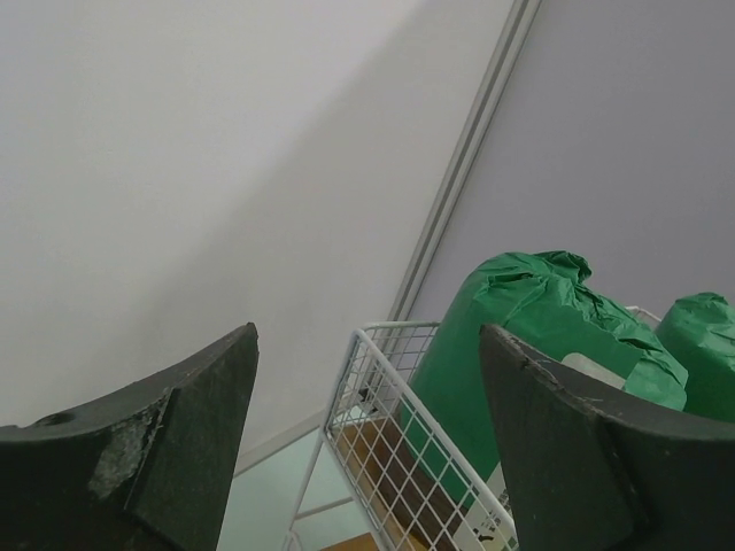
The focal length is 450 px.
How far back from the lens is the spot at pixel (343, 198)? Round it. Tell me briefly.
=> It's 0.57 m away.
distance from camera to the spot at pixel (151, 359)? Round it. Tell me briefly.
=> It's about 0.47 m away.
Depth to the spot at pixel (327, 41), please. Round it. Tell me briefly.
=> I'd estimate 0.43 m.
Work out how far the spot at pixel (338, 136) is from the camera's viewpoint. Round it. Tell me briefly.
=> 0.50 m.
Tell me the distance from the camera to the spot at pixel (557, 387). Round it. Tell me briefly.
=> Close to 0.09 m.
